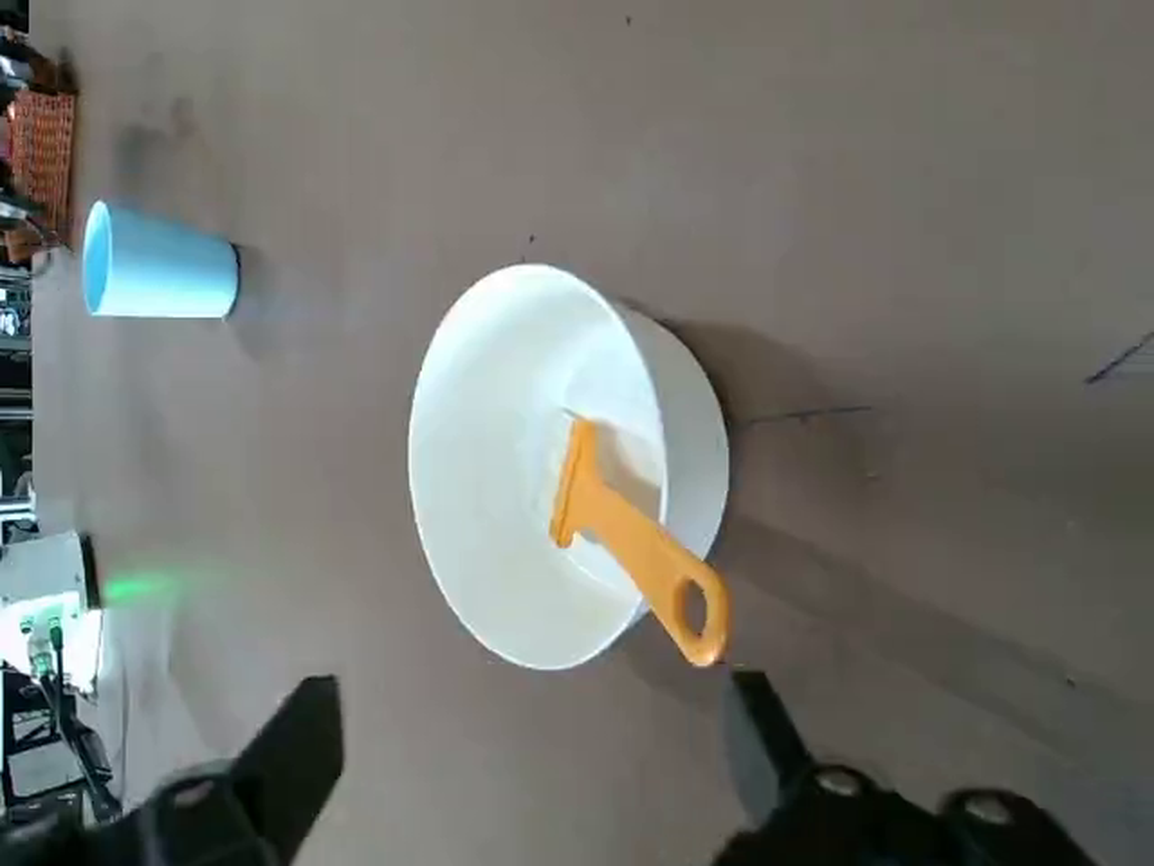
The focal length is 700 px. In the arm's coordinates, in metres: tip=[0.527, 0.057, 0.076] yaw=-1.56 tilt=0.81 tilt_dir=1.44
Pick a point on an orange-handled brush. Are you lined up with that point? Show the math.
Orange-handled brush: at (626, 536)
Going straight down, the gripper lands at: (734, 615)
Offset right in the image ≈ -0.002 m
Offset up in the image ≈ 0.029 m
Image right, in the arm's axes = (cos(yaw), sin(yaw)) = (cos(-1.56), sin(-1.56)) = (0.011, -1.000)
Image up, in the arm's axes = (-sin(yaw), cos(yaw)) = (1.000, 0.011)
Move = offset right × image right + offset up × image up = -0.002 × (0.011, -1.000) + 0.029 × (1.000, 0.011) = (0.029, 0.002) m
Target = tip + move = (0.527, 0.057) + (0.029, 0.002) = (0.556, 0.059) m
Length of the move = √(0.029² + 0.002²) = 0.029 m
Lined up (within 0.02 m)? 0.029 ≥ 0.02, so no
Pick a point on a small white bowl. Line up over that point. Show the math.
Small white bowl: at (489, 433)
Going straight down, the gripper lands at: (734, 615)
Offset right in the image ≈ -0.087 m
Offset up in the image ≈ 0.054 m
Image right, in the arm's axes = (cos(yaw), sin(yaw)) = (cos(-1.56), sin(-1.56)) = (0.011, -1.000)
Image up, in the arm's axes = (-sin(yaw), cos(yaw)) = (1.000, 0.011)
Move = offset right × image right + offset up × image up = -0.087 × (0.011, -1.000) + 0.054 × (1.000, 0.011) = (0.053, 0.088) m
Target = tip + move = (0.527, 0.057) + (0.053, 0.088) = (0.580, 0.145) m
Length of the move = √(0.053² + 0.088²) = 0.103 m
Lined up to begin with (within 0.02 m)? 0.103 ≥ 0.02, so no
